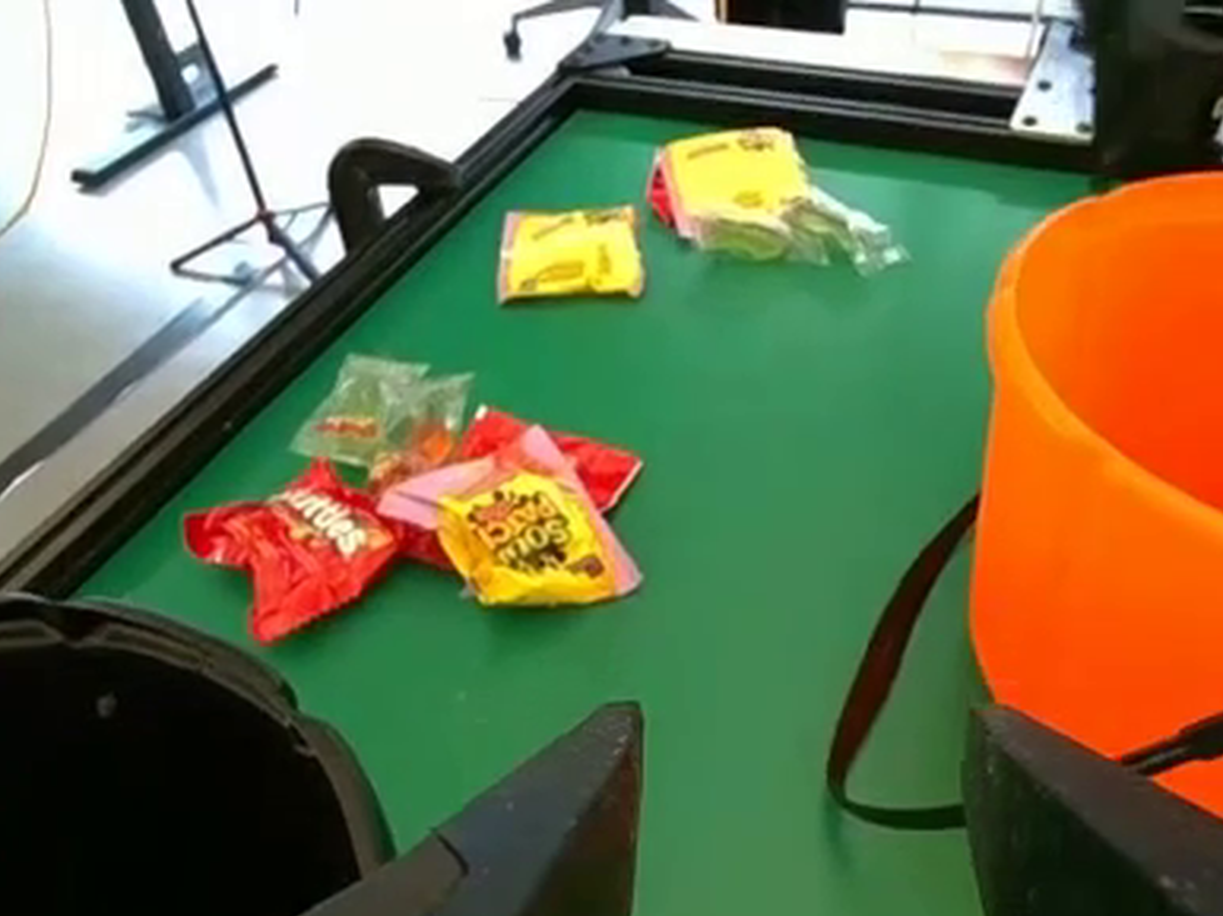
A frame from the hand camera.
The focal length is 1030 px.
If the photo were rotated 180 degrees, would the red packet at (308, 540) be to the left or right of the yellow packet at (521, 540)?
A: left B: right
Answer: B
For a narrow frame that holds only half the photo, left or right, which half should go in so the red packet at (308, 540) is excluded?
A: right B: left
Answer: A
